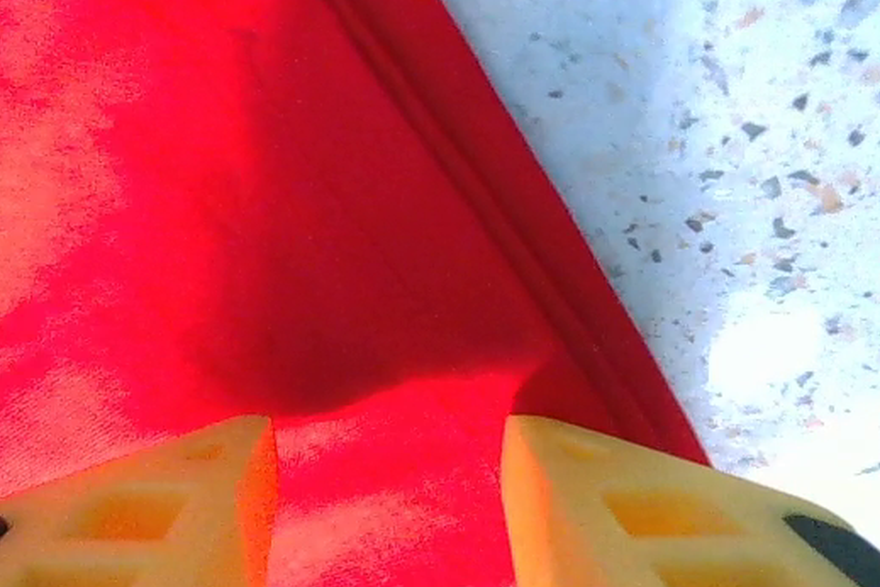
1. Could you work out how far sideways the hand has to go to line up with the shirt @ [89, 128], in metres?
Left 0.044 m.
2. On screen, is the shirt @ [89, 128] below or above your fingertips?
Above.
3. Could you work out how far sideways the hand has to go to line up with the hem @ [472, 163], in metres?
Right 0.011 m.
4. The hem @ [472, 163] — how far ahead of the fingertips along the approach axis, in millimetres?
13 mm.
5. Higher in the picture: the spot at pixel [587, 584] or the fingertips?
The fingertips.
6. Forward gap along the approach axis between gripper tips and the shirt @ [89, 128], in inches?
0.9 in.
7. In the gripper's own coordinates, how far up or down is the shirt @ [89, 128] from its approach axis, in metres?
Up 0.039 m.
